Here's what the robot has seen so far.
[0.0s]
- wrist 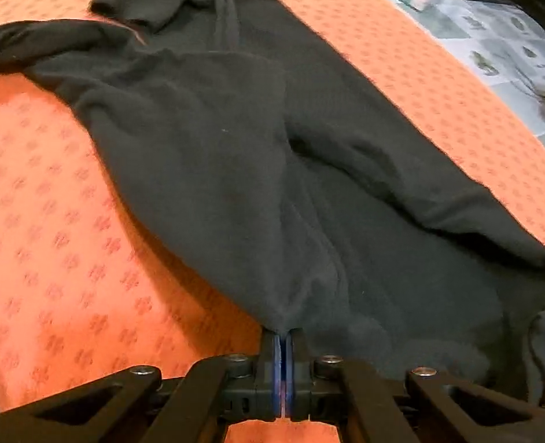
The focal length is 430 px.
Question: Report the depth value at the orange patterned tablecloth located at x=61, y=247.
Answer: Around 25.3 cm

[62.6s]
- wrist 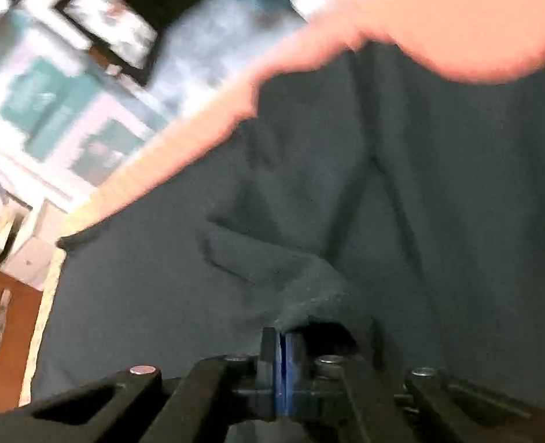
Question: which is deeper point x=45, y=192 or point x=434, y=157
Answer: Point x=45, y=192

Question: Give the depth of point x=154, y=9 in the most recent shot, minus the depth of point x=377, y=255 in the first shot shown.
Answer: 63.6 cm

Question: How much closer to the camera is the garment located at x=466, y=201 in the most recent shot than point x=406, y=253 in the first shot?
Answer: 7.6 cm

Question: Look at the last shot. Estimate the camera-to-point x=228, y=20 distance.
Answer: Around 71.2 cm

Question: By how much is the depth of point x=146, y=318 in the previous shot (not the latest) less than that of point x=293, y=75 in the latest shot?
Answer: 13.5 cm

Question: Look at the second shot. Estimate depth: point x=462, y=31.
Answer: Around 31.8 cm

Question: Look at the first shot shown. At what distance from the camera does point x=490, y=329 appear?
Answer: Around 28.2 cm

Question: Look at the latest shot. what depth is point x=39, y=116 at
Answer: Around 57.4 cm

